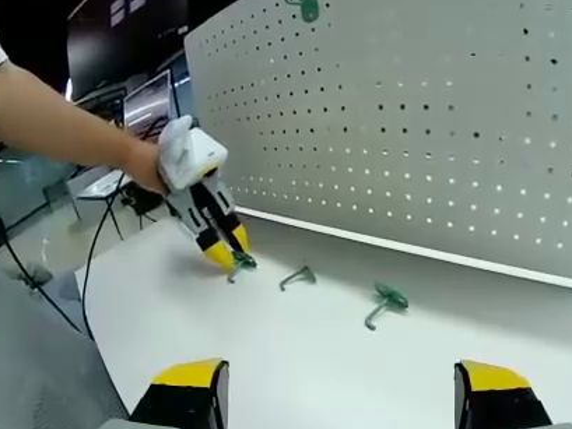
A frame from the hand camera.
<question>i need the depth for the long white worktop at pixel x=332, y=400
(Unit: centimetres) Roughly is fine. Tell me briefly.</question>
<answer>The long white worktop at pixel x=332, y=400 appears at a camera distance of 19 cm.</answer>
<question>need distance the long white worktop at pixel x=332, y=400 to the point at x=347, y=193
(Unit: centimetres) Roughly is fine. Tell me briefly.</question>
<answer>From the long white worktop at pixel x=332, y=400 to the point at x=347, y=193 it is 26 cm.</answer>
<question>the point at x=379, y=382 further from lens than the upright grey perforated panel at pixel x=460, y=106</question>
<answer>no</answer>
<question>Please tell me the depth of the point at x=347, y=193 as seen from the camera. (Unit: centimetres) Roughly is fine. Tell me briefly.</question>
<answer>Seen from the camera, the point at x=347, y=193 lies at a depth of 38 cm.</answer>
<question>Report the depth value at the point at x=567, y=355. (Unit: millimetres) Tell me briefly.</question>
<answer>The point at x=567, y=355 lies at roughly 141 mm from the camera.</answer>
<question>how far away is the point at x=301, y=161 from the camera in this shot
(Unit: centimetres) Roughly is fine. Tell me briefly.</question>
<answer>From where the picture was taken, the point at x=301, y=161 is about 41 cm away.</answer>
